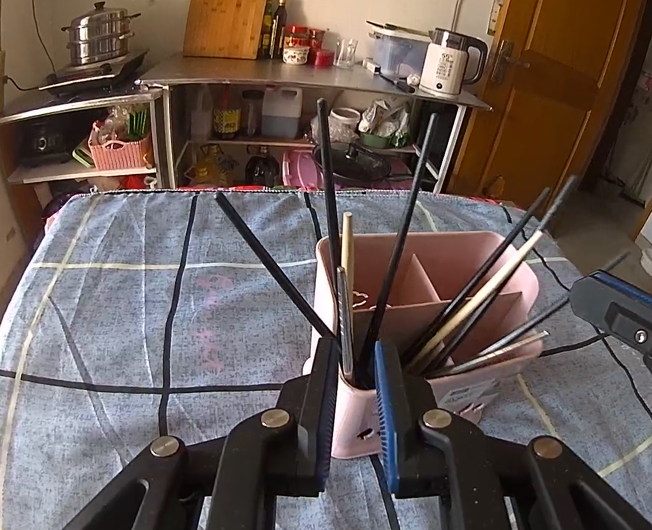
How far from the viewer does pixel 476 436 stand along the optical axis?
69mm

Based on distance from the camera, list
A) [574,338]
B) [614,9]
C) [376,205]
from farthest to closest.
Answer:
[614,9], [376,205], [574,338]

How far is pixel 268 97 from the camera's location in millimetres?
1313

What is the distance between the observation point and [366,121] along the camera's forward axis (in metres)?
1.417

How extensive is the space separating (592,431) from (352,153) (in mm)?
1193

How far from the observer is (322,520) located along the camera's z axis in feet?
0.683

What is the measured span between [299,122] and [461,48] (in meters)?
0.714

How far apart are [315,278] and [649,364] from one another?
328 millimetres

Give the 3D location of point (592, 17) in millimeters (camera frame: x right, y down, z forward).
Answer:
(1100, -1054, 932)

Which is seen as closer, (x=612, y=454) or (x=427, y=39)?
(x=612, y=454)

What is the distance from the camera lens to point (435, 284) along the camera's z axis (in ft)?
0.864

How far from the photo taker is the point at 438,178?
4.353 ft

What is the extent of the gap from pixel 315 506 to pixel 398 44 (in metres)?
1.391

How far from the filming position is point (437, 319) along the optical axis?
0.734ft

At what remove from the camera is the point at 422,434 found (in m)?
0.074

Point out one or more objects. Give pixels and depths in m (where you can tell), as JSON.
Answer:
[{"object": "wooden door", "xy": [558, 38], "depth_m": 1.015}, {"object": "steamer pot", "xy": [100, 32], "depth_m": 0.849}, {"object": "kettle", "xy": [446, 60], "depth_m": 1.005}, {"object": "blue checked tablecloth", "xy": [141, 302], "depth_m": 0.336}, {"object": "pink divided utensil holder", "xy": [488, 248]}, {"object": "metal utensil handle", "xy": [345, 314], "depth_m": 0.166}]

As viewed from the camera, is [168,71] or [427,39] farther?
[427,39]

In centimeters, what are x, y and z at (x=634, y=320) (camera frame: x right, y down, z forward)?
(11.8, 2.3, 10.0)
